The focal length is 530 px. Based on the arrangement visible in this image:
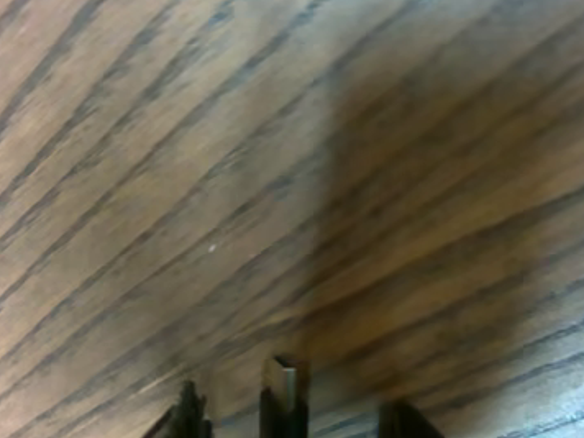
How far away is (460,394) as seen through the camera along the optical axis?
0.092m

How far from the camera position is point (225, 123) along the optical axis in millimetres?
90

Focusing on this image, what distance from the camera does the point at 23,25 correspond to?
9.3 centimetres

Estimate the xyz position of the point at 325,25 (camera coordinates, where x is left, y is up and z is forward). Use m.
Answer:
(-0.005, 0.030, 0.082)

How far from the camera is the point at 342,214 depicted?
89mm

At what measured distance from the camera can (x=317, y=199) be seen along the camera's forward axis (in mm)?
89

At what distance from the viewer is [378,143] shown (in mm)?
85

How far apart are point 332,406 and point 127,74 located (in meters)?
0.069

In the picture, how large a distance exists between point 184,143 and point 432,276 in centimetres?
4.8

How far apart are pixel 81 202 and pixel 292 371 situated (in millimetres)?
50

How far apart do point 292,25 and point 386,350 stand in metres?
0.057

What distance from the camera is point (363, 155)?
86 millimetres

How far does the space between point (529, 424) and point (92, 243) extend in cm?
8.6

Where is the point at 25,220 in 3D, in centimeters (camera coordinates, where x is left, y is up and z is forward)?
(5.1, 0.0, 10.3)

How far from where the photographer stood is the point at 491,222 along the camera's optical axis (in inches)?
3.30

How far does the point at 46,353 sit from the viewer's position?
0.110 m

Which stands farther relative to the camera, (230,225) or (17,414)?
(17,414)

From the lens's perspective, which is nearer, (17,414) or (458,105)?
(458,105)

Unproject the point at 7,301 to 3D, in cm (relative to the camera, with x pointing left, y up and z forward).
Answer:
(5.8, -1.7, 10.9)

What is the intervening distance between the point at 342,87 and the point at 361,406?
5.7 centimetres

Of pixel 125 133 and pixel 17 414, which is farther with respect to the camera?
pixel 17 414
